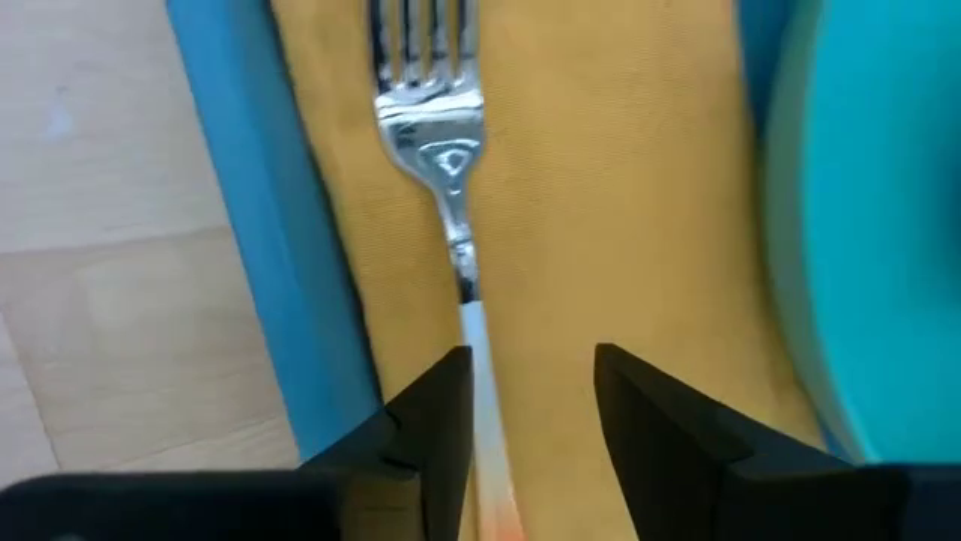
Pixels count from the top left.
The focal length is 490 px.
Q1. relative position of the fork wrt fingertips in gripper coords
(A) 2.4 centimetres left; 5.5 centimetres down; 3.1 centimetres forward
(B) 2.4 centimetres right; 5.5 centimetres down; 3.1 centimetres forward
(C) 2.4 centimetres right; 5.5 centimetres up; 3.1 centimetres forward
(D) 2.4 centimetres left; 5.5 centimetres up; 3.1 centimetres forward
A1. D

